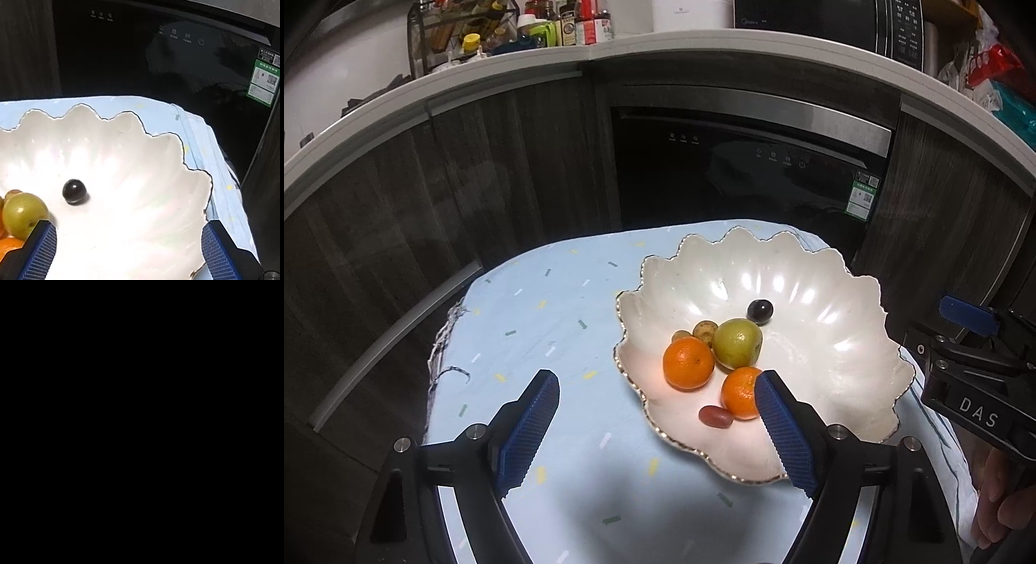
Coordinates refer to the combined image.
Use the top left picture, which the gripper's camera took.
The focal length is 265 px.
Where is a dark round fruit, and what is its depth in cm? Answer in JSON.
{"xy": [74, 191], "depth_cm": 27.2}
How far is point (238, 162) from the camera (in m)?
0.455
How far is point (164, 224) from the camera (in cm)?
24.6
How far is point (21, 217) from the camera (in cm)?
22.2
